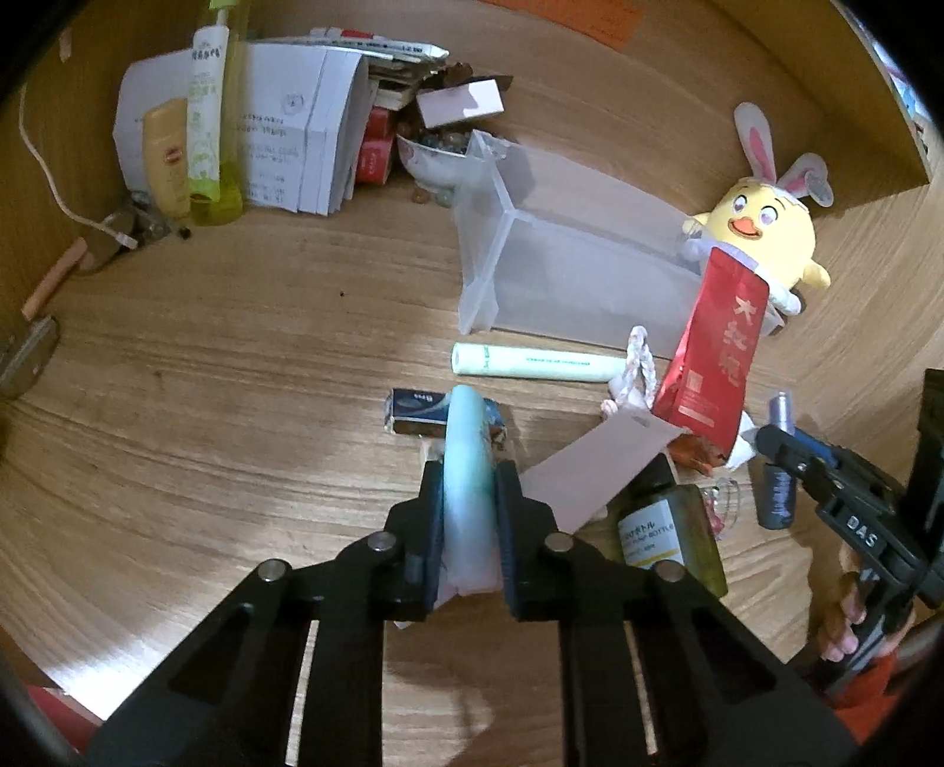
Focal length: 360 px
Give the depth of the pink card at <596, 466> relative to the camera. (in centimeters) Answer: 13.9 cm
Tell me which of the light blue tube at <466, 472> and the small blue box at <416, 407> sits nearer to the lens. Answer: The light blue tube
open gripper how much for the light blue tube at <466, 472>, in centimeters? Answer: 1.5 cm
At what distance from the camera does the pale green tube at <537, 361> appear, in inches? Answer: 7.4 in
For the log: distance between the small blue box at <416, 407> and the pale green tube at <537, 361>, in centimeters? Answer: 7.1 cm
